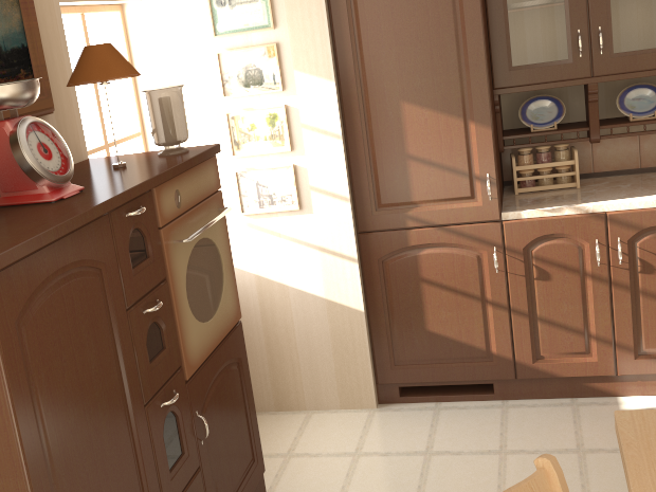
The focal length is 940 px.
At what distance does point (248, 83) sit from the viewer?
155 inches

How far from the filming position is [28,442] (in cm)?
192

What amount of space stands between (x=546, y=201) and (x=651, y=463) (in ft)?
7.38

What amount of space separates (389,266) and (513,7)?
47.3 inches

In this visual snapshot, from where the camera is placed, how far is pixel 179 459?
2.74 m

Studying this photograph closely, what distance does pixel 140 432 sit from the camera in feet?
8.10

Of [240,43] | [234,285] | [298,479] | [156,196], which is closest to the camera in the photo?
[156,196]

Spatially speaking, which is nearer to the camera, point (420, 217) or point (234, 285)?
point (234, 285)

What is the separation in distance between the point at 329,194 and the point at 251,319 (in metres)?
0.69

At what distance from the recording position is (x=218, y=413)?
10.1 feet

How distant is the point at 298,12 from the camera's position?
383cm

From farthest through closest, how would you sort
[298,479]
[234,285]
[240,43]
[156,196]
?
[240,43], [298,479], [234,285], [156,196]

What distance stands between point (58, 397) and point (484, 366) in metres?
2.41

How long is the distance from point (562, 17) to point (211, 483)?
2395mm

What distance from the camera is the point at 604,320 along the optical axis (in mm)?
3954

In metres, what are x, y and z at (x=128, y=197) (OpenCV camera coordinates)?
(-0.53, -0.13, 2.46)

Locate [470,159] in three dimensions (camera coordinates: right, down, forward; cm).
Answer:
(58, -36, 390)

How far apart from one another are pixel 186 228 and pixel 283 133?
117 centimetres

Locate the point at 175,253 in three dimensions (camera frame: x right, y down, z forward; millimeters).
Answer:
(-460, 22, 2798)

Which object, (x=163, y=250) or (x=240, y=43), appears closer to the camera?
(x=163, y=250)

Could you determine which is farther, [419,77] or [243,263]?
[243,263]

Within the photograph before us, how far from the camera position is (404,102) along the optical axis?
12.7 ft

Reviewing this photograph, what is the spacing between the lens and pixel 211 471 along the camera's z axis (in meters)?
2.96
